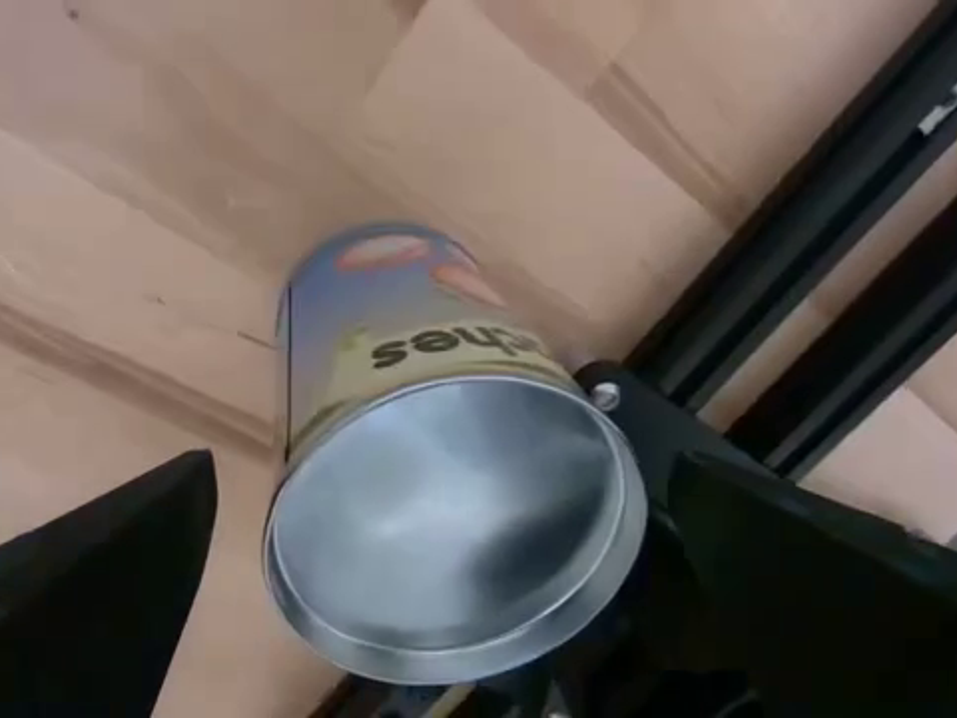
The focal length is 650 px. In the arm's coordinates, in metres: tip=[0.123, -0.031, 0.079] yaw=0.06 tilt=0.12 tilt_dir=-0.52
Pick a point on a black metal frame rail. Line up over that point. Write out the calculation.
Black metal frame rail: at (848, 200)
Where the gripper would land: (390, 292)
Error right in the picture: about 0.136 m
Error up in the picture: about 0.028 m
Picture right, in the arm's axes = (cos(yaw), sin(yaw)) = (cos(0.06), sin(0.06)) = (0.998, 0.060)
Picture up, in the arm's axes = (-sin(yaw), cos(yaw)) = (-0.060, 0.998)
Move = error right * picture right + error up * picture up = 0.136 * (0.998, 0.060) + 0.028 * (-0.060, 0.998) = (0.134, 0.036) m
New position = tip + move = (0.123, -0.031) + (0.134, 0.036) = (0.257, 0.005) m
Distance to move = sqrt(0.134^2 + 0.036^2) = 0.139 m
Lined up already (within 0.02 m)? 0.139 >= 0.02, so no
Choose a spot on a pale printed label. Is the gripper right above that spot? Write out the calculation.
Pale printed label: at (393, 328)
Where the gripper would land: (390, 292)
Error right in the picture: about -0.007 m
Error up in the picture: about 0.017 m, after correcting for the viewing angle (in raw pixels, the point is below the landing spot)
Picture right, in the arm's axes = (cos(yaw), sin(yaw)) = (cos(0.06), sin(0.06)) = (0.998, 0.060)
Picture up, in the arm's axes = (-sin(yaw), cos(yaw)) = (-0.060, 0.998)
Move = error right * picture right + error up * picture up = -0.007 * (0.998, 0.060) + 0.017 * (-0.060, 0.998) = (-0.008, 0.017) m
New position = tip + move = (0.123, -0.031) + (-0.008, 0.017) = (0.115, -0.014) m
Distance to move = sqrt((-0.008)^2 + 0.017^2) = 0.019 m
Lined up (within 0.02 m)? 0.019 < 0.02, so yes
